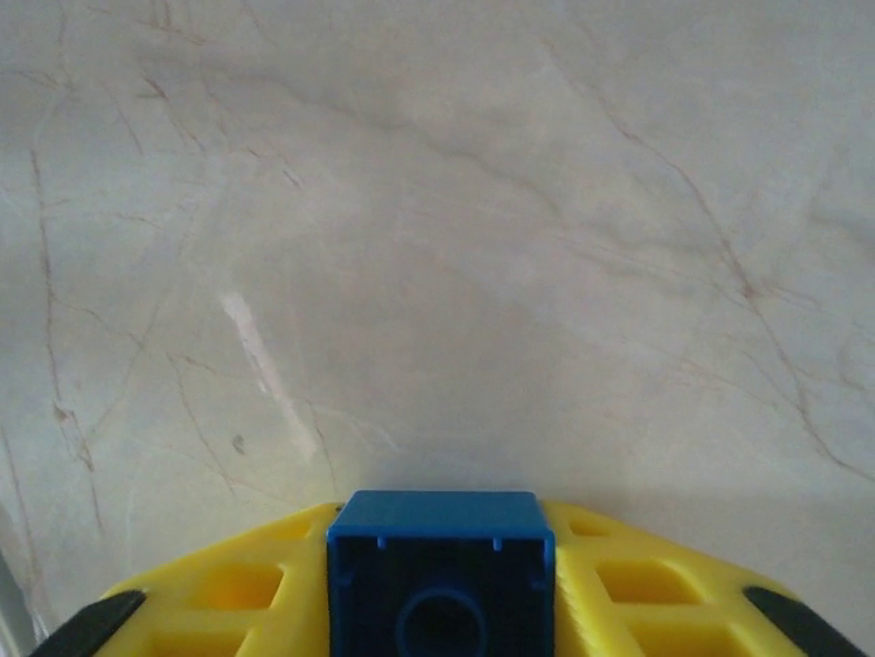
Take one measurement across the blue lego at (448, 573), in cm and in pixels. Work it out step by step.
Physical size ~ 3.0 cm
Edges: (328, 573), (554, 573)
Apparent size = 554 - 328 = 226 px
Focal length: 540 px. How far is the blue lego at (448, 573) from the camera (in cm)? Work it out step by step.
Depth = focal length * physical size / apparent size = 540 * 3.0 / 226 = 7.2 cm
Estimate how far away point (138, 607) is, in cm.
6.1
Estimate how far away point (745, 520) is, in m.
0.09
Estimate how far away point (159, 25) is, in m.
0.11
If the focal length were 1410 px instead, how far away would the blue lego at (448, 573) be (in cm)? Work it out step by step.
Depth = focal length * physical size / apparent size = 1410 * 3.0 / 226 = 18.7 cm
